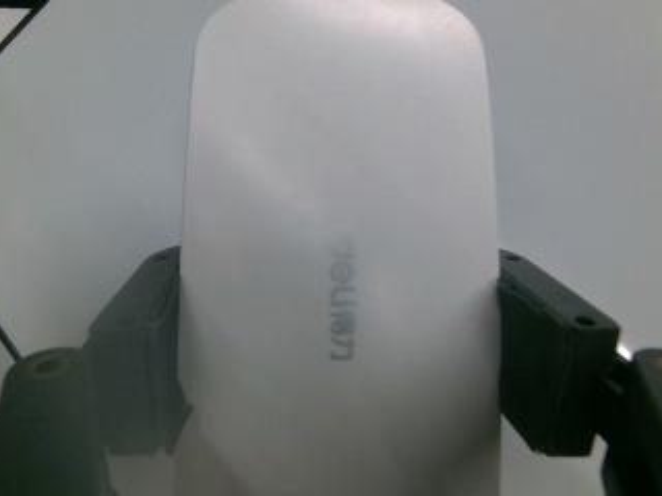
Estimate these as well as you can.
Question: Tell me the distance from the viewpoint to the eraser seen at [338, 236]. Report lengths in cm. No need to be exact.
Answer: Maybe 8 centimeters.

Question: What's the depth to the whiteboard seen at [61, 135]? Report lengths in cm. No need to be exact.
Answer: Estimated at 17 centimeters.

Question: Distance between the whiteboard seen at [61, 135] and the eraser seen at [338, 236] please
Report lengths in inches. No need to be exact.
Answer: Somewhere around 6 inches.

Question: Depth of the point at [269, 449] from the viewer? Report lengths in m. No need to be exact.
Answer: The camera is 0.08 meters from the point at [269, 449].

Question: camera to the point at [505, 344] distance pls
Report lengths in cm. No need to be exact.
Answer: Estimated at 9 centimeters.

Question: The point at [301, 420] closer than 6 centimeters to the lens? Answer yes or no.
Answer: no

